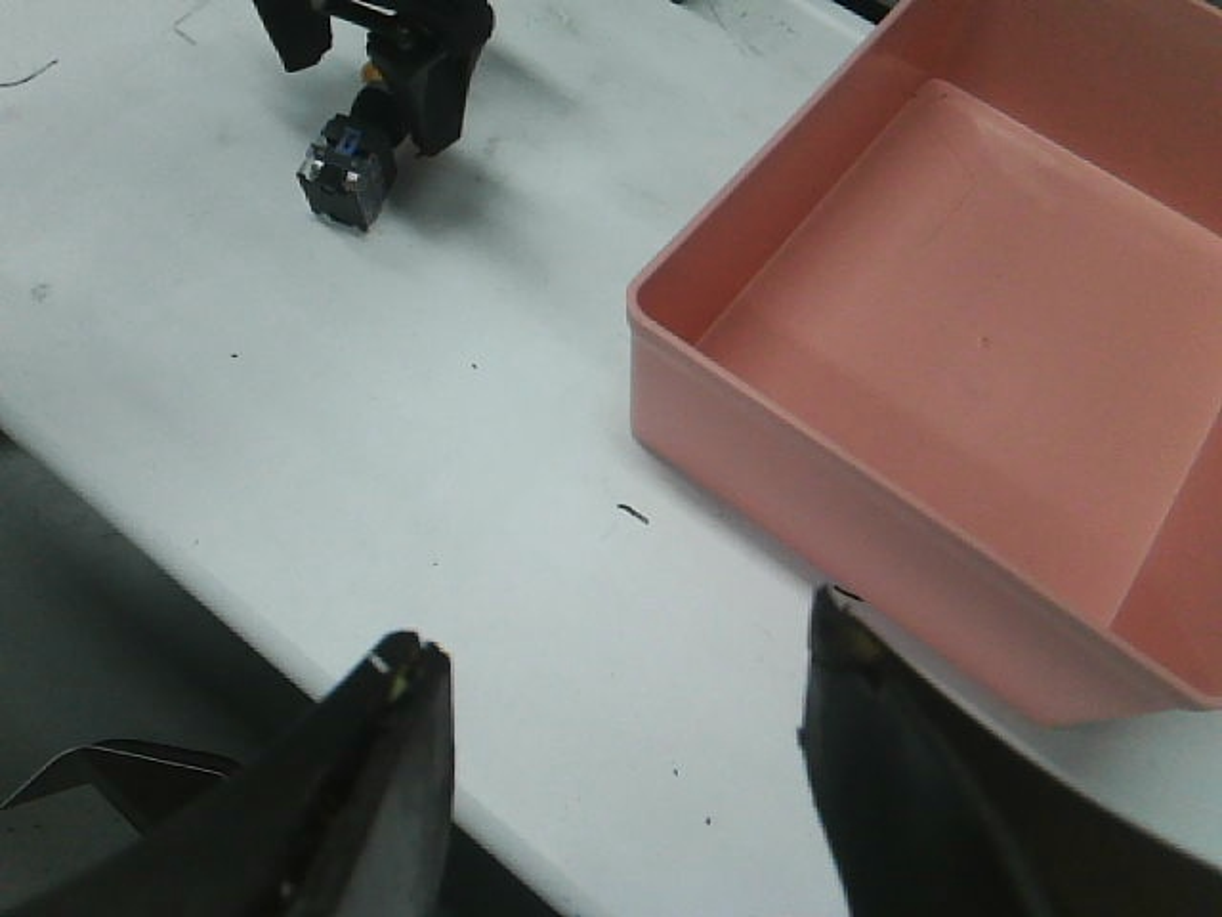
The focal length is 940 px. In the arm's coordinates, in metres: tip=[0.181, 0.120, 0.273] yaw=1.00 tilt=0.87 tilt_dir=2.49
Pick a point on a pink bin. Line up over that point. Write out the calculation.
Pink bin: pixel (930, 342)
Spot straight below the gripper: (558, 872)
Gap right in the image ≈ 0.176 m
Gap up in the image ≈ 0.231 m
Image right, in the arm's axes = (cos(yaw), sin(yaw)) = (cos(1.00), sin(1.00)) = (0.540, 0.841)
Image up, in the arm's axes = (-sin(yaw), cos(yaw)) = (-0.841, 0.540)
Move = gap right × image right + gap up × image up = 0.176 × (0.540, 0.841) + 0.231 × (-0.841, 0.540) = (-0.099, 0.273) m
New position = tip + move = (0.181, 0.120) + (-0.099, 0.273) = (0.082, 0.393) m
Length of the move = √((-0.099)² + 0.273²) = 0.290 m
Lined up to begin with (within 0.02 m)? 0.290 ≥ 0.02, so no
